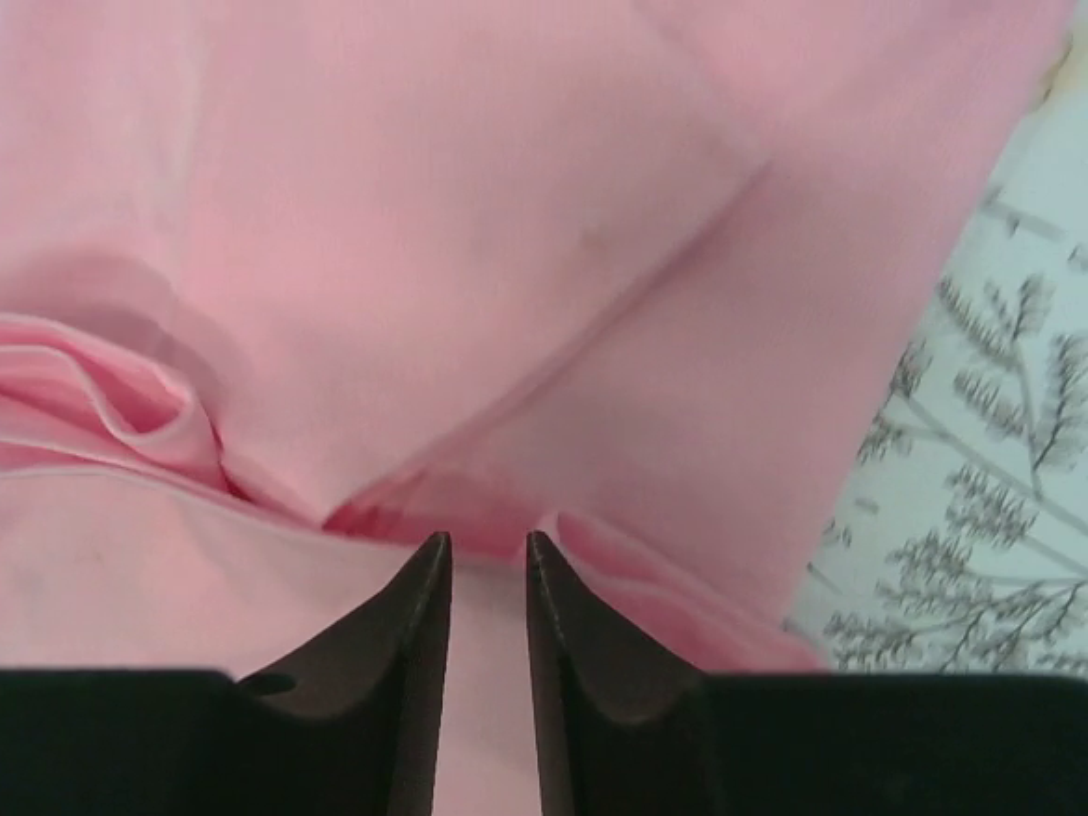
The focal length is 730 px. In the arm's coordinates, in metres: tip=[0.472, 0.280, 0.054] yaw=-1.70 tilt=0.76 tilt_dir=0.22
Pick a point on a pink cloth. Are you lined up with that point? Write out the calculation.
Pink cloth: pixel (333, 277)
Where the gripper would land if lowered straight down: (523, 515)
Gap right in the picture ≈ -0.045 m
Gap up in the picture ≈ 0.057 m
Picture right, in the arm's axes = (cos(yaw), sin(yaw)) = (cos(-1.70), sin(-1.70)) = (-0.129, -0.992)
Picture up, in the arm's axes = (-sin(yaw), cos(yaw)) = (0.992, -0.129)
Move = gap right * picture right + gap up * picture up = -0.045 * (-0.129, -0.992) + 0.057 * (0.992, -0.129) = (0.062, 0.037) m
Goal = tip + move = (0.472, 0.280) + (0.062, 0.037) = (0.534, 0.317) m
Distance to move = sqrt(0.062^2 + 0.037^2) = 0.072 m
Lined up (within 0.02 m)? 0.072 >= 0.02, so no
